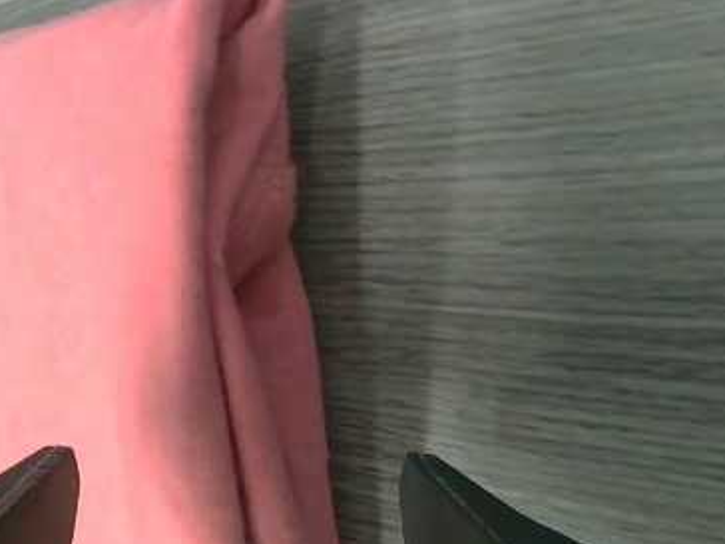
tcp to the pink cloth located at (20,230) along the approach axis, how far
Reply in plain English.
Still 6.2cm.

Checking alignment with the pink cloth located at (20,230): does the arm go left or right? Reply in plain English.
For the pink cloth located at (20,230), it's left.

